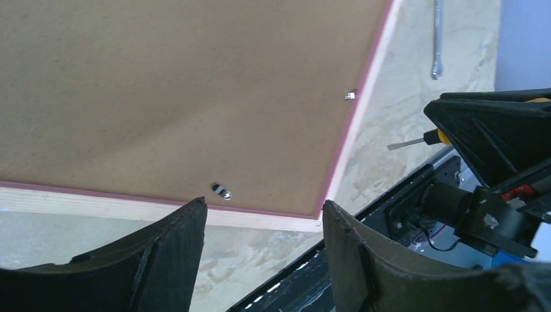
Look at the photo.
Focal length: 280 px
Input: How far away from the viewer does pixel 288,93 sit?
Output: 26 cm
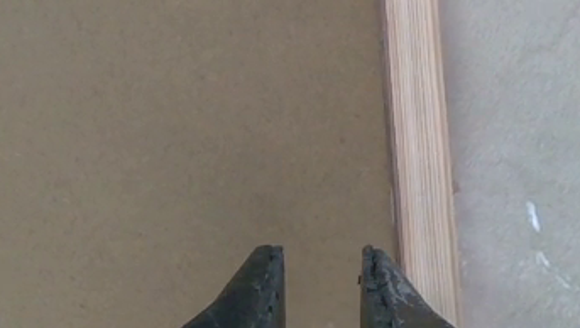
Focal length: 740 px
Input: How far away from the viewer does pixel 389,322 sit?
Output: 10 cm
